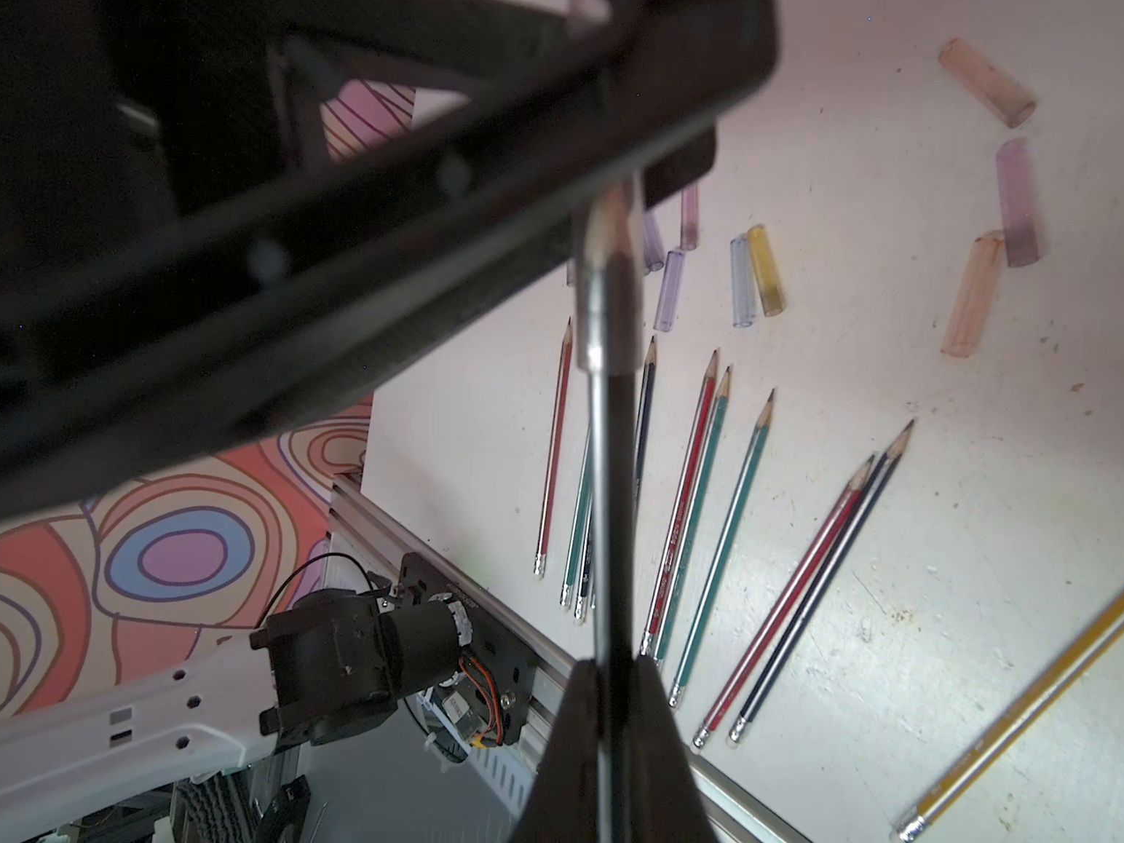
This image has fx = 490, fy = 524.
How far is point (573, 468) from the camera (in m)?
0.36
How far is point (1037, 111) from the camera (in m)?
0.21
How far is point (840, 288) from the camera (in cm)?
25.5
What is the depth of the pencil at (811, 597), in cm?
24.7
